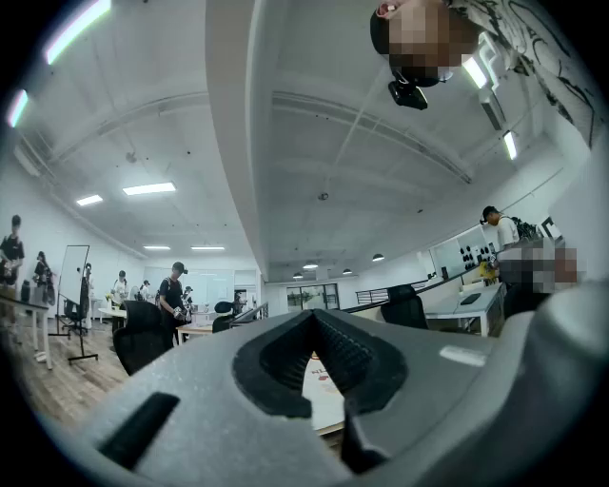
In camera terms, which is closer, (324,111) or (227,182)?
(227,182)

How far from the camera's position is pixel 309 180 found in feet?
10.147

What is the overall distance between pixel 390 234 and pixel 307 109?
18.566 ft

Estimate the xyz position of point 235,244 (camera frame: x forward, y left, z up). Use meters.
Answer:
(5.419, 2.993, -0.164)

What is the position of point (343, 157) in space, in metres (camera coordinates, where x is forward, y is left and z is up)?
(2.578, -0.676, 1.657)

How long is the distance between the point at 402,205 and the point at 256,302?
618.5cm

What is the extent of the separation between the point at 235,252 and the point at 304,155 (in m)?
4.569

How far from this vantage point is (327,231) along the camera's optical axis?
5397 mm

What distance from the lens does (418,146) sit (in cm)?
209.6

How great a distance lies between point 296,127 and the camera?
6.440 ft

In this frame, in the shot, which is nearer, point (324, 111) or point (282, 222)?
point (324, 111)

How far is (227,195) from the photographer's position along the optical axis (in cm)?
326.9

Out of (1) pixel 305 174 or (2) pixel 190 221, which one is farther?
(2) pixel 190 221

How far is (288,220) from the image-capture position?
4.446 m

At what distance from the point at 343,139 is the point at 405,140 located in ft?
3.810

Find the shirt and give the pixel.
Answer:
[324, 385]

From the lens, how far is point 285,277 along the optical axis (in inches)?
277.09

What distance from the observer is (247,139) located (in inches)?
32.02
